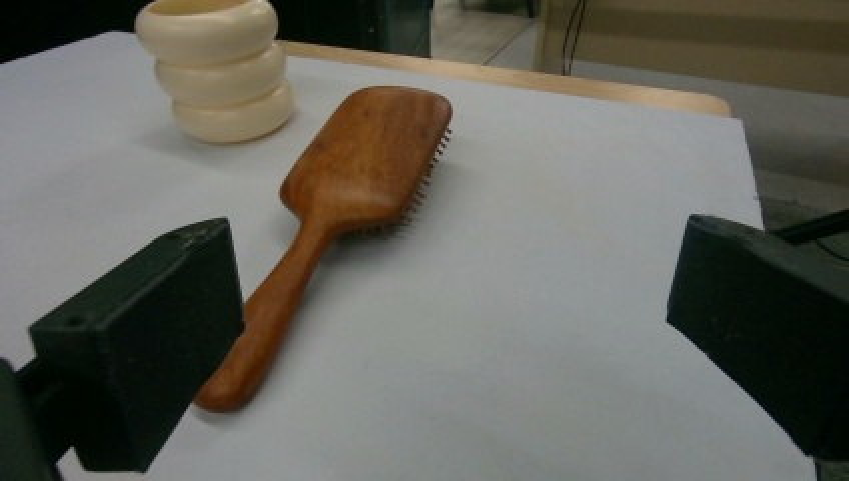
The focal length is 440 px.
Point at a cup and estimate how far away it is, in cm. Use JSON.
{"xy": [207, 37], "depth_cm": 30.6}
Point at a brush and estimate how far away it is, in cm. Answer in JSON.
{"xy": [349, 191], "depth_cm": 24.6}
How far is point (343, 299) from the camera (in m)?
0.235
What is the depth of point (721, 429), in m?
0.175
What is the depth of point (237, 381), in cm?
18.6
